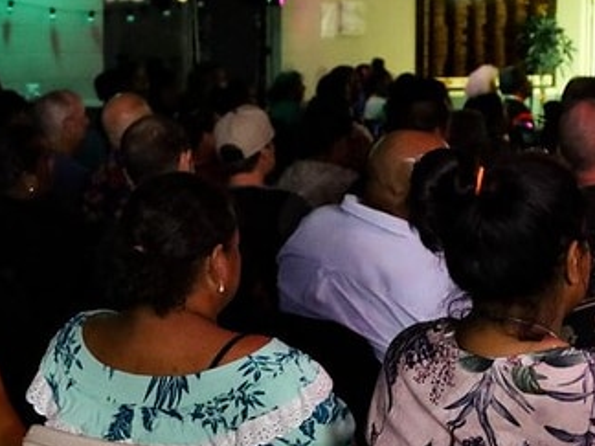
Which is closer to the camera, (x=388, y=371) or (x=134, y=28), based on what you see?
(x=388, y=371)

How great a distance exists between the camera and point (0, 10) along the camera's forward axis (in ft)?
29.5

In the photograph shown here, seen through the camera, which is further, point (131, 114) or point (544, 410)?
point (131, 114)

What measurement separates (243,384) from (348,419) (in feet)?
0.61

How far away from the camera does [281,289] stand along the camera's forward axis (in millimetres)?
3429

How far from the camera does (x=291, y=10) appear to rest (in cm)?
1075

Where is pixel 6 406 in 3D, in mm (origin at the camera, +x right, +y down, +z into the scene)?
(-533, 335, 2470)

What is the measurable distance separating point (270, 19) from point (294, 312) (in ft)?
25.0

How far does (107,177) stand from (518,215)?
2.71 metres

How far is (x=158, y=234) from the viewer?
7.29 ft

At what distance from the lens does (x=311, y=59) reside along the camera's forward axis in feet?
36.1

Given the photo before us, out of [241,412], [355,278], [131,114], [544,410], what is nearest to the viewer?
[544,410]

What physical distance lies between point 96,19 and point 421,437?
8065 mm

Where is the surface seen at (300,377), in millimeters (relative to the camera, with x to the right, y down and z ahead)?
(5, 240, 2091)

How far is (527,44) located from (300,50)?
9.86 feet

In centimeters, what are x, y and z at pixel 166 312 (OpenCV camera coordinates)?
(-22, 15, 222)

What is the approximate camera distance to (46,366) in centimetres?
229

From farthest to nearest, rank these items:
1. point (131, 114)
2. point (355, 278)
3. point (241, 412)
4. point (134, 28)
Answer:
point (134, 28)
point (131, 114)
point (355, 278)
point (241, 412)

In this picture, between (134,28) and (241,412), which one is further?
(134,28)

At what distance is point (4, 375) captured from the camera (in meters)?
3.08

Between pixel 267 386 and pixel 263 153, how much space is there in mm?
2391

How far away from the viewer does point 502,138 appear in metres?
6.21

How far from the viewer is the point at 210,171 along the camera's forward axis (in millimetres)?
4802
